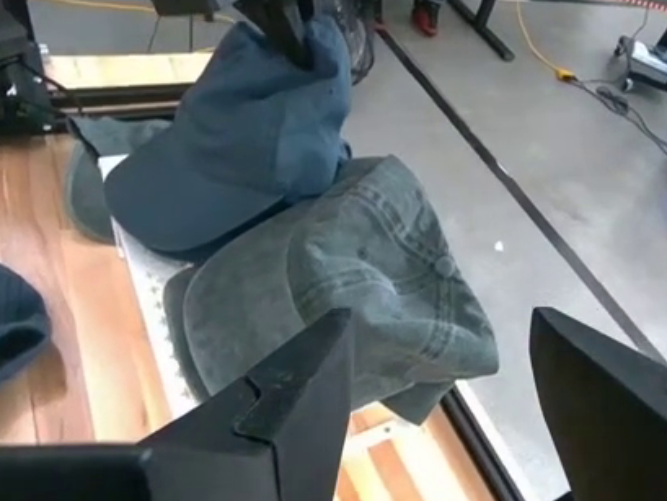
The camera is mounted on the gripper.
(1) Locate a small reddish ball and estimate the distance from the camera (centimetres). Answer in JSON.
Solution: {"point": null, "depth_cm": null}
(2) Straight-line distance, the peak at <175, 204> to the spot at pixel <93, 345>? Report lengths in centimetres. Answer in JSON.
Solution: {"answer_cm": 20}
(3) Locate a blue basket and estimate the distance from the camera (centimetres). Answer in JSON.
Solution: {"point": null, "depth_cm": null}
